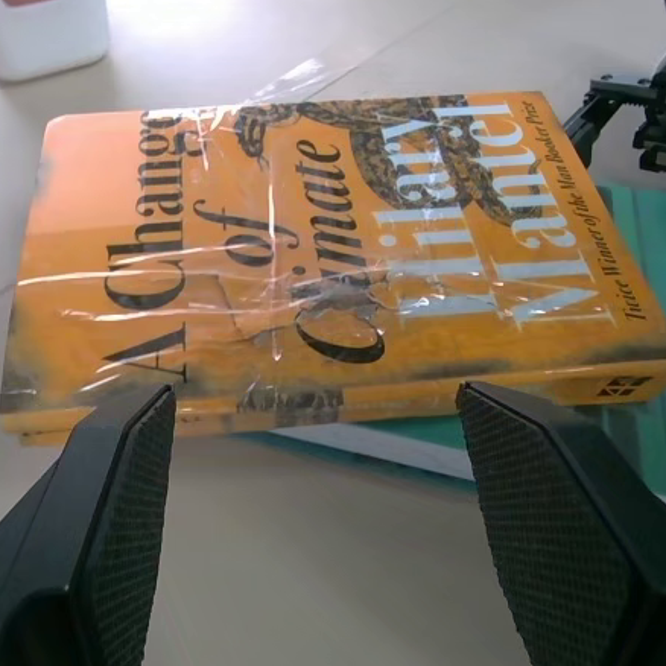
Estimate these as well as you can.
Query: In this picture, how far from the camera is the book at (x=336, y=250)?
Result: roughly 24.6 cm
